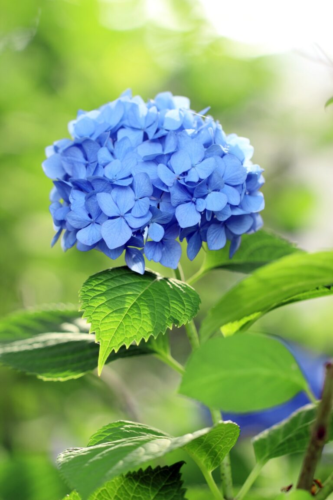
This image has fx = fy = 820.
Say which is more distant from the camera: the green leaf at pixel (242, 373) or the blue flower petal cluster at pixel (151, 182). the blue flower petal cluster
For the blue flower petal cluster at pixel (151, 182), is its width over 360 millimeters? no
